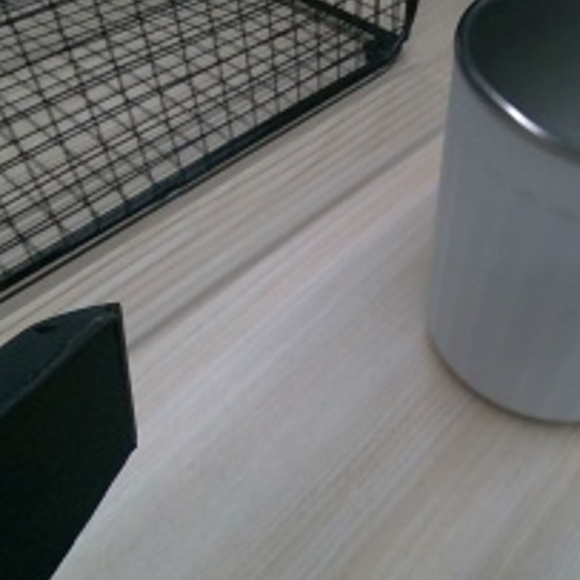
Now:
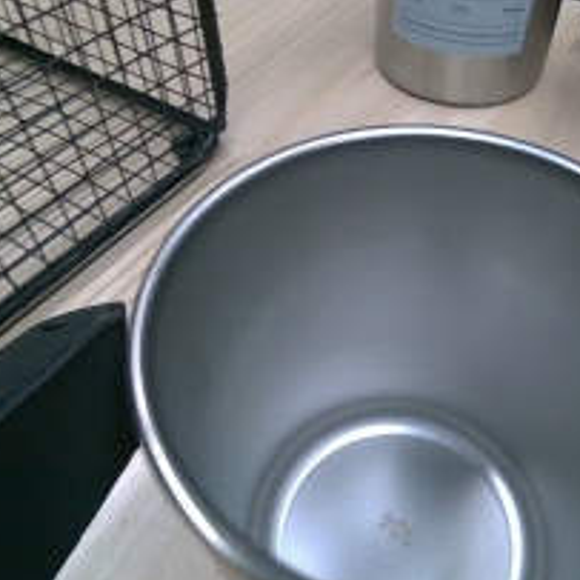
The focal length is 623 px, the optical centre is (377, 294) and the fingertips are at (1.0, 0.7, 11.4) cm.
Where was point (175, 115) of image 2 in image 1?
[359, 26]
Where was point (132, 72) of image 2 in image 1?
out of view
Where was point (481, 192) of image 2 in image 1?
out of view
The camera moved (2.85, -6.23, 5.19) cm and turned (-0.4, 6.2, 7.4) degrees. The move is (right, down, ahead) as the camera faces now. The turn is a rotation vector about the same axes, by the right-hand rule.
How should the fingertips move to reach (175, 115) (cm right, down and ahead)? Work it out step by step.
Same point in image 1: (359, 26)
Lens distortion: small
Without the rotation = (359, 26) rotated by (0.4, -6.2, -7.4) degrees = (256, 27)
Shift in y = 27 - 115 = -88 px
Pixels from centre = 27 - 294 = -267 px
Depth = (focal length · move down - pixels from centre · move ahead) / shift = (623 · (-6.23) - (-267) · 5.19) / (-88) = (-3881.29 - (-1385.73)) / (-88) = -2495.56 / (-88) = 28.4 cm
Right of the camera = (x - centre x) · depth / focal length = (175 - 377) · 28.4 / 623 = -9.2 cm
Down from the camera = (y - centre y) · depth / focal length = (115 - 294) · 28.4 / 623 = -8.2 cm
From the fingertips = (right, down, depth) - fingertips = (-9.2, -8.2, 28.4) - (1.0, 0.7, 11.4) = (-10.2, -8.9, 17.0) cm
Would the fingertips close on that exact spot? no
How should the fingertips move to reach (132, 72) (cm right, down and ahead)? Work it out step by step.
Same point in image 1: out of view, so can't triangulate
Estimated depth ≈ 29.1 cm
Right of the camera = (x - centre x) · depth / focal length = (132 - 377) · 29.1 / 623 = -11.4 cm
Down from the camera = (y - centre y) · depth / focal length = (72 - 294) · 29.1 / 623 = -10.4 cm
From the fingertips = (right, down, depth) - fingertips = (-11.4, -10.4, 29.1) - (1.0, 0.7, 11.4) = (-12.4, -11.1, 17.7) cm
Would the fingertips close on that exact spot? no
